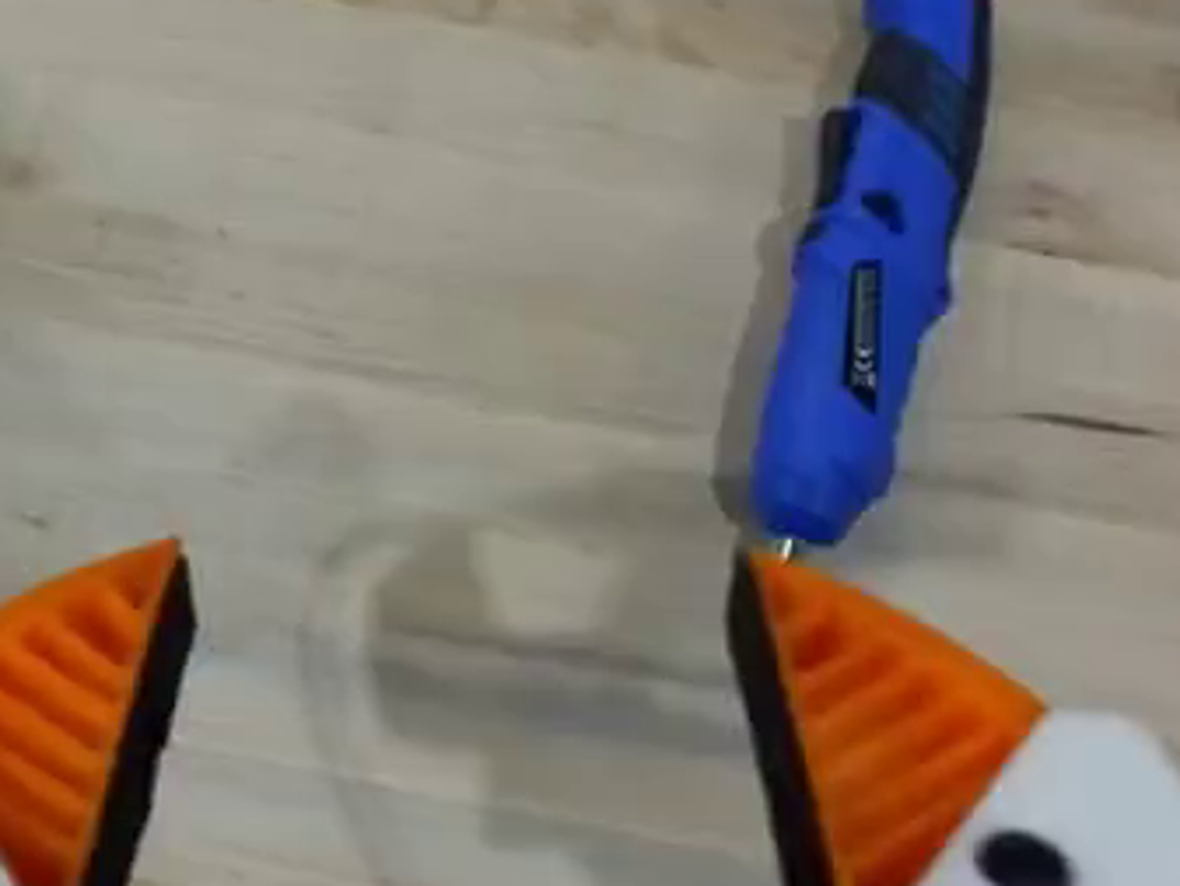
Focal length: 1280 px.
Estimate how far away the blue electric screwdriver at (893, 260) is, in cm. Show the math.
Physical size ~ 5.1 cm
Edge pixels: (800, 240), (947, 272)
Size in the image = sqrt((947 - 800)**2 + (272 - 240)**2) = 150 px
Depth = focal length * physical size / size in the image = 1280 * 5.1 / 150 = 43.5 cm
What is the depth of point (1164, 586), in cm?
46.7
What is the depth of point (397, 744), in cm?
47.4
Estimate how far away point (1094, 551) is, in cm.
46.8
